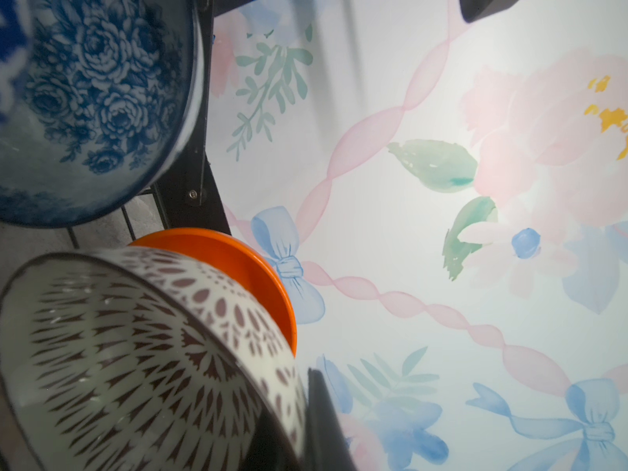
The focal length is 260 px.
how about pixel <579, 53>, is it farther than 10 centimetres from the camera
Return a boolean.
True
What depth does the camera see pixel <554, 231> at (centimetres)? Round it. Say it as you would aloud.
Twenty-nine centimetres.
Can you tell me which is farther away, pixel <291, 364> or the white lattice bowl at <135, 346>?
The white lattice bowl at <135, 346>.
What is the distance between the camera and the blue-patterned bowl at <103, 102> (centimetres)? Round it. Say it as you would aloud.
Twelve centimetres.
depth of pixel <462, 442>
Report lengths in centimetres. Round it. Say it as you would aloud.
Thirty-six centimetres.
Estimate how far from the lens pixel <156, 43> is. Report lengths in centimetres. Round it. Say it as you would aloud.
Eleven centimetres.
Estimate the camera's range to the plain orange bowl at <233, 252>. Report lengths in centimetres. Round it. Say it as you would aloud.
Thirteen centimetres.
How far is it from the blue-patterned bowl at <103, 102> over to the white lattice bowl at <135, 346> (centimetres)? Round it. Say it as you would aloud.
Eleven centimetres.
